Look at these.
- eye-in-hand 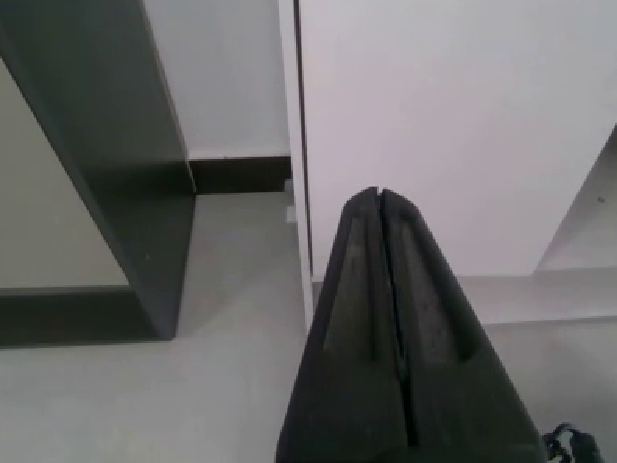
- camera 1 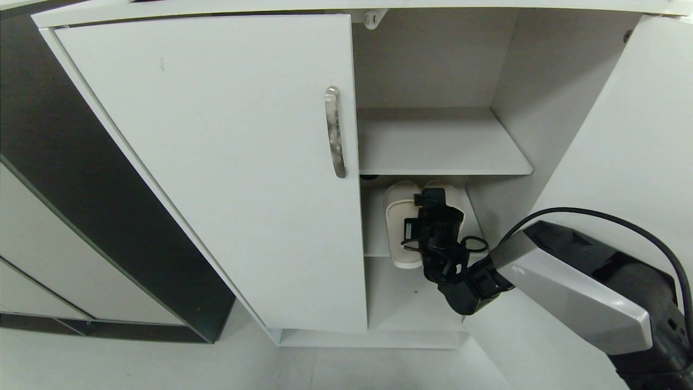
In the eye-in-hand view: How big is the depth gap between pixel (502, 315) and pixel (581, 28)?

0.340 meters.

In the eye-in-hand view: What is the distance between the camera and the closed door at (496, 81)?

0.402 meters.

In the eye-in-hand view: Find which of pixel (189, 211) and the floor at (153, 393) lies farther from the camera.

Pixel (189, 211).

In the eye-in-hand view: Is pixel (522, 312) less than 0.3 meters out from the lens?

No.

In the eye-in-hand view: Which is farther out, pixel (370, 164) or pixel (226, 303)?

Pixel (226, 303).

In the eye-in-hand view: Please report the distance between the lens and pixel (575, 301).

0.710 meters.

